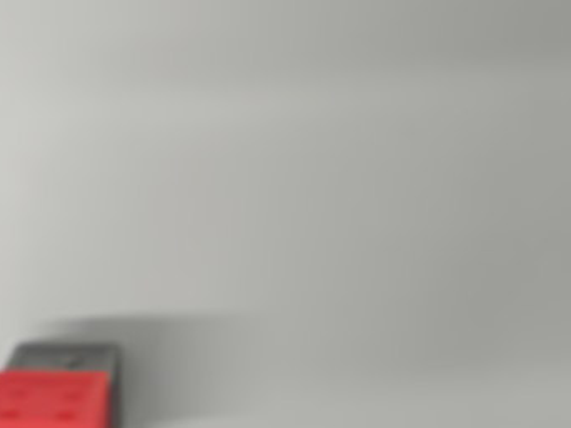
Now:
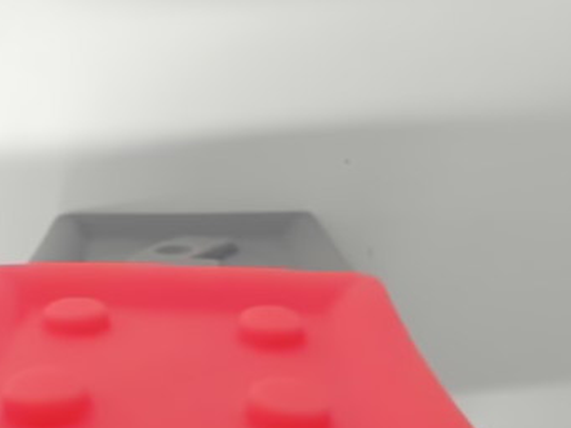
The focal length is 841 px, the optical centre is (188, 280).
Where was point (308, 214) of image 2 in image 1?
[115, 343]
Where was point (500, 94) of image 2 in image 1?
[185, 299]
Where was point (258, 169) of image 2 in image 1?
[94, 326]
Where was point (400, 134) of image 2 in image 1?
[149, 313]
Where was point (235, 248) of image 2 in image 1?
[82, 360]
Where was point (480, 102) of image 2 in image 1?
[178, 302]
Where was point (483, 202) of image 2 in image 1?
[183, 339]
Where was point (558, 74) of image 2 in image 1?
[207, 292]
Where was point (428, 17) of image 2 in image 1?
[155, 272]
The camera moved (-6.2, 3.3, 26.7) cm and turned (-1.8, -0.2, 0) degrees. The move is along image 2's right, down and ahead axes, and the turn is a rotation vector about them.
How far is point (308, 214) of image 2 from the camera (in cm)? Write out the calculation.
Same point in image 1: (115, 343)
Lens distortion: small
Corrected for the turn = (115, 343) rotated by (1.8, 0.2, 0) degrees = (118, 316)
Disparity in x = 118 − 308 = -190 px
Pixels from centre = 118 − 188 = -70 px
Depth = (focal length × move right − pixels from centre × move ahead) / disparity = (841 × (-6.2) − (-70) × 26.7) / (-190) = (-5214.2 − (-1869)) / (-190) = -3345.2 / (-190) = 17.6 cm
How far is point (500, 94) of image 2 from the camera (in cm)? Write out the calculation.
Same point in image 1: (185, 299)
Lens distortion: small
Corrected for the turn = (185, 299) rotated by (1.8, 0.2, 0) degrees = (188, 273)
Disparity in x = 188 − 500 = -312 px
Pixels from centre = 188 − 188 = 0 px
Depth = (focal length × move right − pixels from centre × move ahead) / disparity = (841 × (-6.2) − 0 × 26.7) / (-312) = (-5214.2 − 0) / (-312) = -5214.2 / (-312) = 16.7 cm
